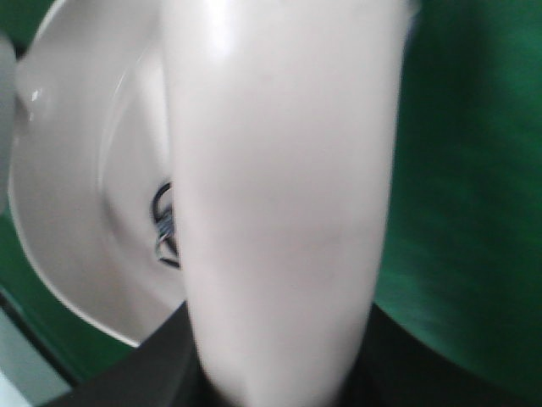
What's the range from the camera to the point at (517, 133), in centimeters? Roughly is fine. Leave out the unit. 24
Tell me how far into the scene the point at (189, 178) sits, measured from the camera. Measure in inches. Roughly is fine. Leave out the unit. 3
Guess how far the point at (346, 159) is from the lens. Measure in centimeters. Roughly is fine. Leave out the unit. 7
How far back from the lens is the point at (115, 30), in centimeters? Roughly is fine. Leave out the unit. 25
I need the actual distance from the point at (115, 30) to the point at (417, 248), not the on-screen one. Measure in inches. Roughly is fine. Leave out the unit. 9
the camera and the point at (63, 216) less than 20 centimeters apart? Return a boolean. false
